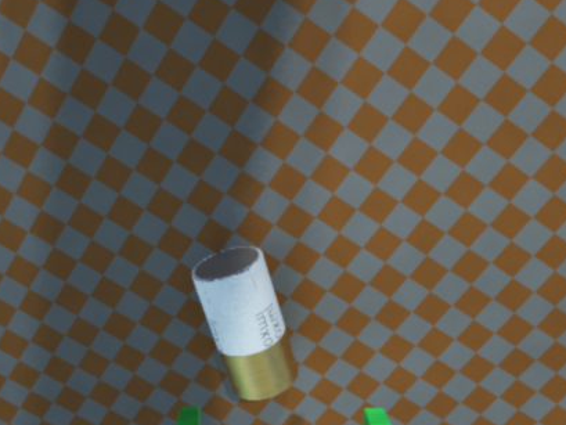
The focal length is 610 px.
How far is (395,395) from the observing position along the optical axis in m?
0.247

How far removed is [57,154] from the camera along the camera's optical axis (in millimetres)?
209

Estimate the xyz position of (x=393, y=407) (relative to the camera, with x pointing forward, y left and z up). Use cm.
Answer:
(24.9, -4.5, -8.0)

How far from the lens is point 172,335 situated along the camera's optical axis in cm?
23.4

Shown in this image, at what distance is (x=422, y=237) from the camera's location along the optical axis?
22.5cm

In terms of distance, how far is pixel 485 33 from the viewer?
0.203 metres

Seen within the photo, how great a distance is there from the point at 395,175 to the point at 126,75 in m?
0.098

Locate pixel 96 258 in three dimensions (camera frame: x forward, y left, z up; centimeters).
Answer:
(22.2, 7.0, -1.7)

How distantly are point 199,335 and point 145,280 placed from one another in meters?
0.031

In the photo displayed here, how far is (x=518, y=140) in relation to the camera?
0.215 m

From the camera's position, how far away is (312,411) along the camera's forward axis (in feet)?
0.816

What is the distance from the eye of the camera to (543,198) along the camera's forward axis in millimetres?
222

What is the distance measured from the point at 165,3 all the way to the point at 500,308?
16.3 centimetres

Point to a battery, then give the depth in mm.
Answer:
[247, 321], 205 mm
